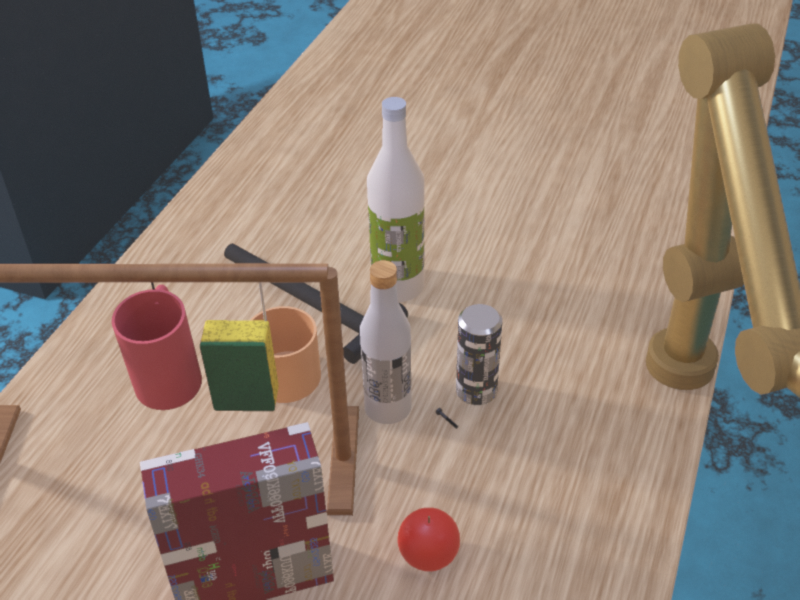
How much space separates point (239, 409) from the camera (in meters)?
1.100

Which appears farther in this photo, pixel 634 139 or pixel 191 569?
pixel 634 139

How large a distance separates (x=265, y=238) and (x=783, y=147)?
1.793 m

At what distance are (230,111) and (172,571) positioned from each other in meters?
2.128

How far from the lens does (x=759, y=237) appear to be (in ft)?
3.323

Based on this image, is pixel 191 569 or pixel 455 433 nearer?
pixel 191 569

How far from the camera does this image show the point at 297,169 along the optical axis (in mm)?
1661

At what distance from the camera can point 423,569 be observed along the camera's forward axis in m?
1.079

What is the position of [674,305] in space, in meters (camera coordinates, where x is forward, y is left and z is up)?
(1.245, -0.340, -0.007)

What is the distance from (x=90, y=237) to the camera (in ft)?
8.085

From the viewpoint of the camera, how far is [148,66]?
2.529 m

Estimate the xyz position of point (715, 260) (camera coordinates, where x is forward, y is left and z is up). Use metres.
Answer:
(1.169, -0.367, 0.046)

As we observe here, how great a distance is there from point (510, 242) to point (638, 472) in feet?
1.467

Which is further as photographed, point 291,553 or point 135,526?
point 135,526

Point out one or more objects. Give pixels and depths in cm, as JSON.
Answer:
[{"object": "bottle", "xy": [397, 204], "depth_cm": 130.4}]

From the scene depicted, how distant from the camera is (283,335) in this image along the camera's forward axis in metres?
1.327

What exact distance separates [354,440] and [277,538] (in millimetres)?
232

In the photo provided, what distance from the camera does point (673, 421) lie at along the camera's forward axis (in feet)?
4.115
